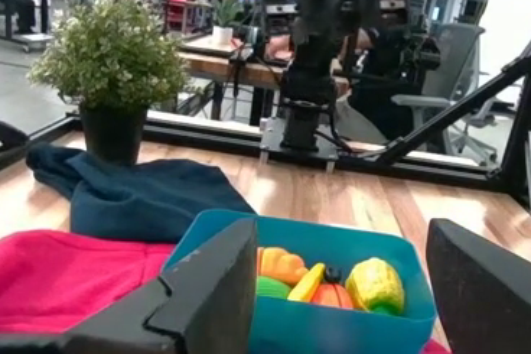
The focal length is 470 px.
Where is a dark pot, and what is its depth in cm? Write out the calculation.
Pixel: (111, 126)
Endpoints: (85, 135), (140, 136)
Size in the image = sqrt((140 - 85)^2 + (136 - 135)^2) = 55 px
Actual size ≈ 6.9 cm
Depth = focal length * actual size / size in the image = 470 * 6.9 / 55 = 59.0 cm
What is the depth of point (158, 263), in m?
0.426
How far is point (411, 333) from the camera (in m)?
0.296
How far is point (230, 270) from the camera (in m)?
0.079
